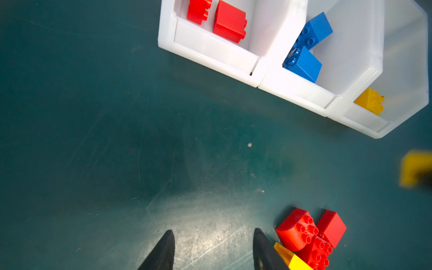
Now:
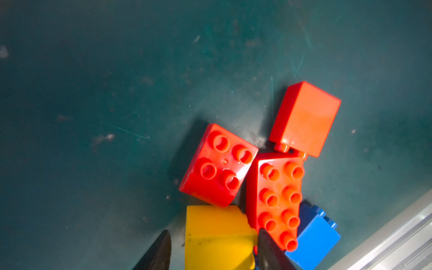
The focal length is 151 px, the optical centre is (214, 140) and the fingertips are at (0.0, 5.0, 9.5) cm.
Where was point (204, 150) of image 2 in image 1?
[301, 220]
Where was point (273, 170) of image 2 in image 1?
[321, 243]
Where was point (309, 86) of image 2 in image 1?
[338, 215]
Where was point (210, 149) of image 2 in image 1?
[303, 221]
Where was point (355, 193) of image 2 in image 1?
out of view
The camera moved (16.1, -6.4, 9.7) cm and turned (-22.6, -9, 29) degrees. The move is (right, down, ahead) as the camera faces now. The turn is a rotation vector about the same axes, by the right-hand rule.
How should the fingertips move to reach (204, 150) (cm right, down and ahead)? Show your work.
Same point in image 1: (301, 220)
Lens distortion: small
With the camera's turn undone = (301, 220) rotated by (22.6, 9, -29) degrees = (344, 103)
Shift in x = 344 - 204 = 140 px
Pixels from centre = 344 - 214 = 130 px
Depth = (focal length * move right - pixels from centre * move ahead) / shift = (151 * 16.1 - 130 * 9.7) / 140 = (2431.1 - 1261) / 140 = 1170.1 / 140 = 8.4 cm
Right of the camera = (x - centre x) * depth / focal length = (204 - 214) * 8.4 / 151 = -0.6 cm
Down from the camera = (y - centre y) * depth / focal length = (150 - 140) * 8.4 / 151 = 0.6 cm
From the fingertips = (right, down, depth) - fingertips = (-0.6, 0.6, 8.4) - (0.0, 5.0, 9.5) = (-0.6, -4.4, -1.1) cm
Would the fingertips close on that exact spot? no
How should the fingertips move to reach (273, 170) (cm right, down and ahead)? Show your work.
Same point in image 1: (321, 243)
Lens distortion: small
With the camera's turn undone = (321, 243) rotated by (22.6, 9, -29) degrees = (371, 113)
Shift in x = 371 - 273 = 98 px
Pixels from centre = 371 - 214 = 157 px
Depth = (focal length * move right - pixels from centre * move ahead) / shift = (151 * 16.1 - 157 * 9.7) / 98 = (2431.1 - 1522.9) / 98 = 908.2 / 98 = 9.3 cm
Right of the camera = (x - centre x) * depth / focal length = (273 - 214) * 9.3 / 151 = 3.6 cm
Down from the camera = (y - centre y) * depth / focal length = (170 - 140) * 9.3 / 151 = 1.8 cm
From the fingertips = (right, down, depth) - fingertips = (3.6, 1.8, 9.3) - (0.0, 5.0, 9.5) = (3.6, -3.2, -0.2) cm
Would the fingertips close on that exact spot? no
